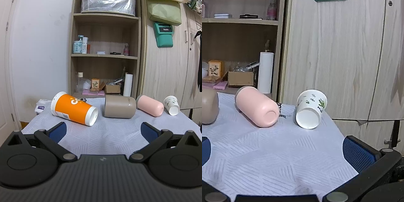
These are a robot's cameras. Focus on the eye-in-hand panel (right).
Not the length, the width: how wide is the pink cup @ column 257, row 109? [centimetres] 6.0
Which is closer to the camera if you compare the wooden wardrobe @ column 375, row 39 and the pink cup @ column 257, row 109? pink cup
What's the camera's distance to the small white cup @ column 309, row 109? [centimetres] 41.5
